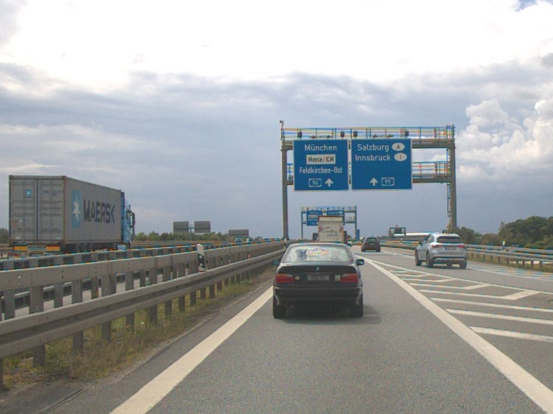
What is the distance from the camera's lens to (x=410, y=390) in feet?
28.7

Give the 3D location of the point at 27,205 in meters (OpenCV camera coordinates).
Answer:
(-10.59, -0.07, 39.53)

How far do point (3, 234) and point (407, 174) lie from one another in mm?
43276

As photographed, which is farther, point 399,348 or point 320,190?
point 320,190

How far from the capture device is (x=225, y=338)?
535 inches

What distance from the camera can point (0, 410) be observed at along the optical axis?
8.22m

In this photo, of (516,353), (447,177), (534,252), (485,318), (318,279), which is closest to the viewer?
(516,353)

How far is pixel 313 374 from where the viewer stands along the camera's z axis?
992cm

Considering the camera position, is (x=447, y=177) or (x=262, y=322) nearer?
(x=262, y=322)

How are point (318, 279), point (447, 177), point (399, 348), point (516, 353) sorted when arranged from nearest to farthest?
point (516, 353) < point (399, 348) < point (318, 279) < point (447, 177)

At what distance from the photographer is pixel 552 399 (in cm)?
821

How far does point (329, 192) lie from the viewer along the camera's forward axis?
76.2 m

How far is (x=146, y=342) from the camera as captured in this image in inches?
518

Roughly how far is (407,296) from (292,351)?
10.7 meters

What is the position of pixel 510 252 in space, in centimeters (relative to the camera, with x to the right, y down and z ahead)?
(1256, 233, 4696)

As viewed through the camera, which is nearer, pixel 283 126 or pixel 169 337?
pixel 169 337

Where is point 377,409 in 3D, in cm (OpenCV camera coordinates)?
(90, 172, 785)

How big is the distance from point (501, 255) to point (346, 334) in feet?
121

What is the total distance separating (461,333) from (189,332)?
4.56 m

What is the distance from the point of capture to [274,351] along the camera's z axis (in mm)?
11944

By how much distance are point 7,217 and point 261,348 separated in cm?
2945

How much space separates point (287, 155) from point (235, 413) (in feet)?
229

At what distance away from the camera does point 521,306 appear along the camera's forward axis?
60.9 feet
